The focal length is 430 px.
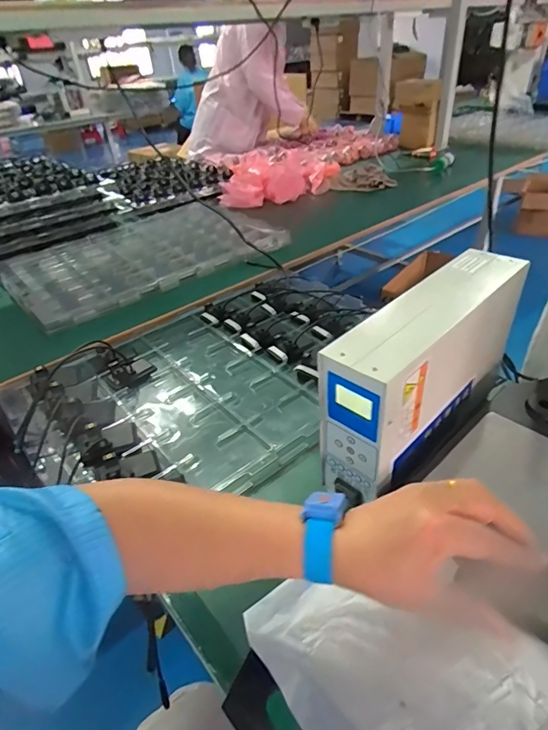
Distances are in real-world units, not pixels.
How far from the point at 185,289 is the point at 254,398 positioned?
376 mm

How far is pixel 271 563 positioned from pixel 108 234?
1073 mm

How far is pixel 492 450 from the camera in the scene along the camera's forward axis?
0.459 m

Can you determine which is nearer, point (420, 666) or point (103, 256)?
point (420, 666)

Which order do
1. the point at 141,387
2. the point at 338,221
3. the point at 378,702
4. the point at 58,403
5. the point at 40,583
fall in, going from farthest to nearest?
the point at 338,221 > the point at 141,387 > the point at 58,403 > the point at 378,702 > the point at 40,583

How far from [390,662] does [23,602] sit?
24.8cm

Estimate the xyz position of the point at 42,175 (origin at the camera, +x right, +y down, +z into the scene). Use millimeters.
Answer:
(-610, -500, 1158)

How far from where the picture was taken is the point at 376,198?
4.903 feet

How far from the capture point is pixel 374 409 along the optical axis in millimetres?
397

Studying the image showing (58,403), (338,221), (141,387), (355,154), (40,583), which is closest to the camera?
(40,583)

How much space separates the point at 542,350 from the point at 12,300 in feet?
3.334

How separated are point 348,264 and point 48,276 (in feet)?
5.440

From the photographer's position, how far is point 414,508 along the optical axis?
0.254m

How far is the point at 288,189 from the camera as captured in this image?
1356 millimetres

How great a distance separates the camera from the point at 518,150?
5.090 ft

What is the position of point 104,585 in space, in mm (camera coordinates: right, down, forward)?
(-112, 147, 286)

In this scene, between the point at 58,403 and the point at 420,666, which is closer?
the point at 420,666

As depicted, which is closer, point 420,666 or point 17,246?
point 420,666

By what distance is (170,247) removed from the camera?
1036mm

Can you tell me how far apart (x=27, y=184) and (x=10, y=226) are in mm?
186

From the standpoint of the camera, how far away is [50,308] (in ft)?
2.803

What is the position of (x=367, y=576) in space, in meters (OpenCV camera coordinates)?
(0.058, 0.133, 0.266)

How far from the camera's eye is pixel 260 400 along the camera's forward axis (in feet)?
2.263
